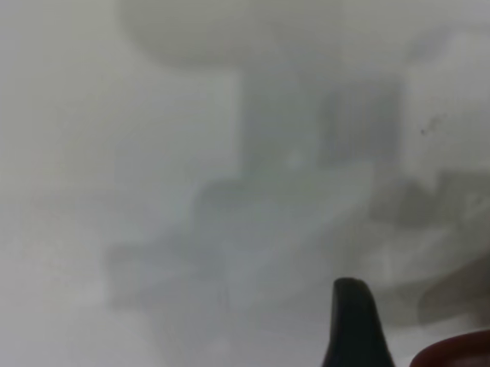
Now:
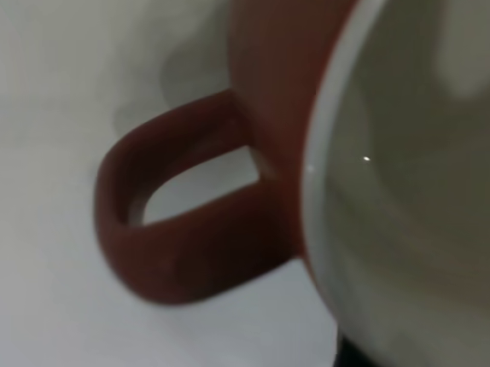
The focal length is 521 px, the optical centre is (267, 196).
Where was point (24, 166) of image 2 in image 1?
[289, 330]
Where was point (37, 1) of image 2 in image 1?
[348, 208]
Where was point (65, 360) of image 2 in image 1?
out of view
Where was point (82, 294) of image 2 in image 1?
out of view
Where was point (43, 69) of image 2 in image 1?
[334, 257]
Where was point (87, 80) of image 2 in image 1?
[364, 270]
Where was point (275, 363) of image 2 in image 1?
out of view
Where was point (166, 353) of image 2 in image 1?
out of view
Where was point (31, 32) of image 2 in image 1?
[335, 229]
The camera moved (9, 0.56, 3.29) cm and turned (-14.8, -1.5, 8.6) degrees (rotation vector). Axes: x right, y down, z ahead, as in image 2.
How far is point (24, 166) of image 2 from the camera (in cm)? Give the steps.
In image 1: (289, 330)
Lens distortion: small
Corrected for the turn = (289, 330) rotated by (14.8, 1.5, -8.6) degrees = (311, 188)
Parallax in x = 311 - 24 = 287 px
Pixels from centre = 311 - 267 = 44 px
Depth = (focal length * move right - pixels from centre * move ahead) / parallax = (521 * 9 - 44 * 3.29) / 287 = (4689 - 144.76) / 287 = 4544.24 / 287 = 15.8 cm
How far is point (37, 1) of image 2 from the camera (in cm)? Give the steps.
In image 1: (348, 208)
Lens distortion: small
Corrected for the turn = (348, 208) rotated by (14.8, 1.5, -8.6) degrees = (355, 57)
Parallax in x = 355 - 37 = 318 px
Pixels from centre = 355 - 267 = 88 px
Depth = (focal length * move right - pixels from centre * move ahead) / parallax = (521 * 9 - 88 * 3.29) / 318 = (4689 - 289.52) / 318 = 4399.48 / 318 = 13.8 cm
